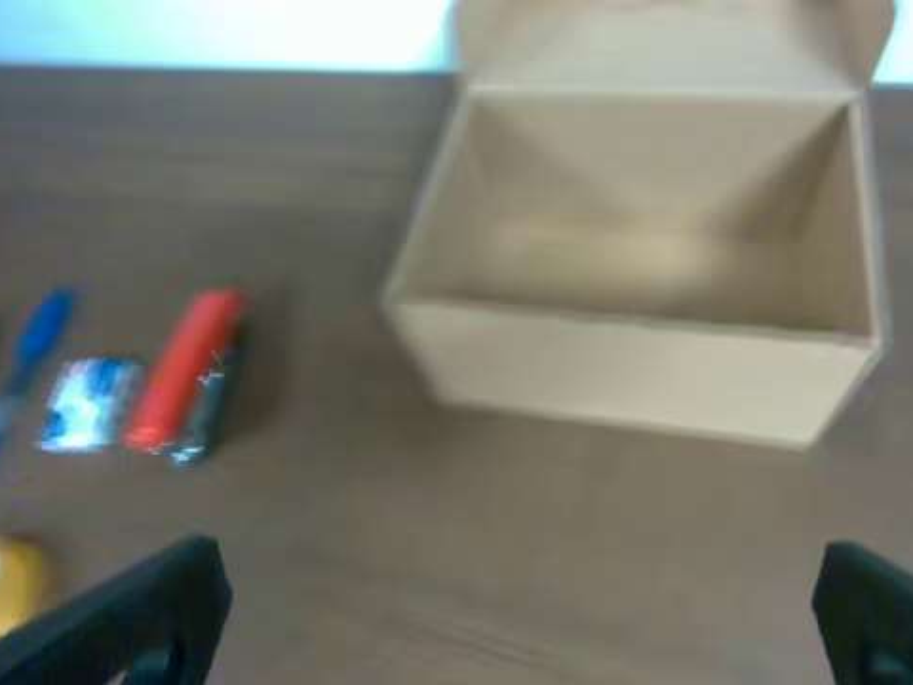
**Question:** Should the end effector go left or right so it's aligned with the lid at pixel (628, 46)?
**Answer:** right

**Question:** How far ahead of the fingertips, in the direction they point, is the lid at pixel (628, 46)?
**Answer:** about 0.29 metres

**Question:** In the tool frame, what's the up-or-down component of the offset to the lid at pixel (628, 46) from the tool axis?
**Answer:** 0.08 metres up

